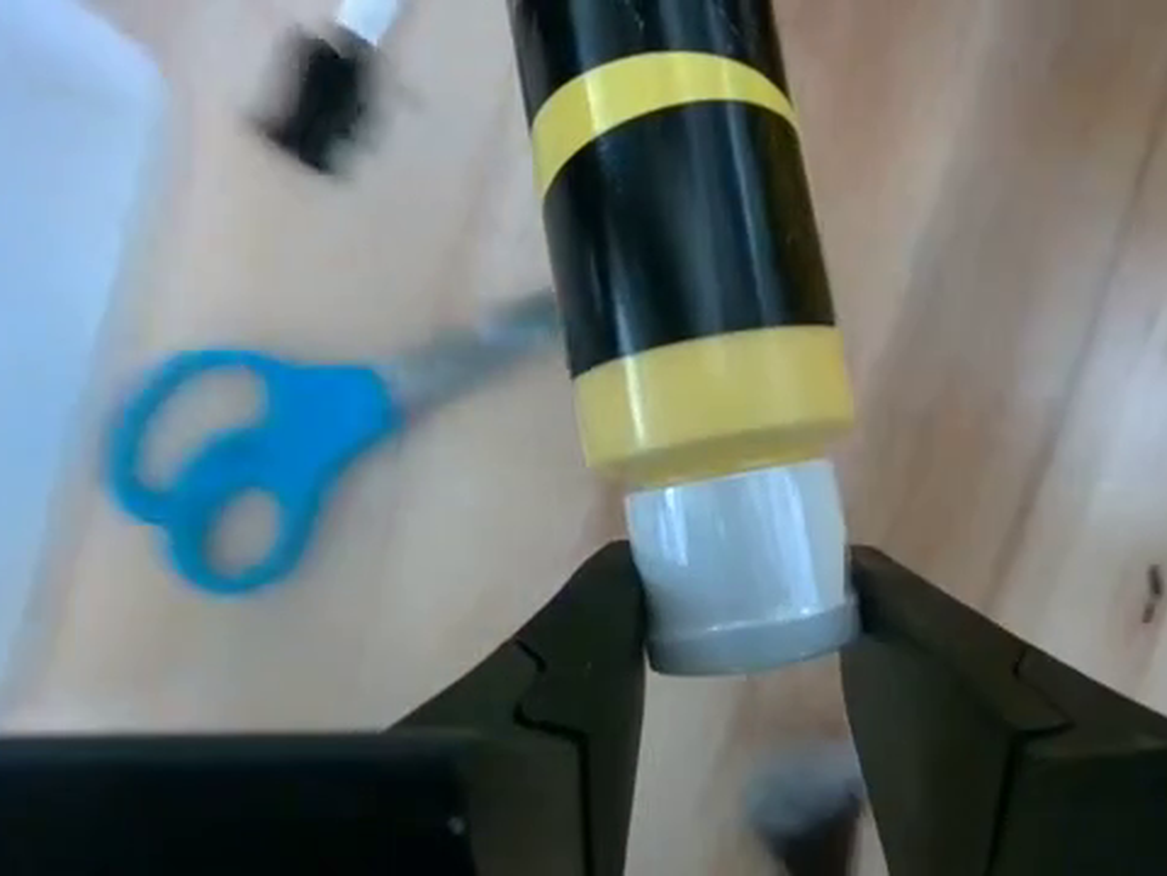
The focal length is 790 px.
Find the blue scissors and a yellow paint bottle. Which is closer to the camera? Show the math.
Blue scissors: at (336, 405), depth ≈ 17.6 cm
Yellow paint bottle: at (703, 341), depth ≈ 8.4 cm
Depths: 8.4 < 17.6
Answer: yellow paint bottle
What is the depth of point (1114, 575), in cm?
14.2
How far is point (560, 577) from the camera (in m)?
0.168
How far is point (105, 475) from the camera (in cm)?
19.4
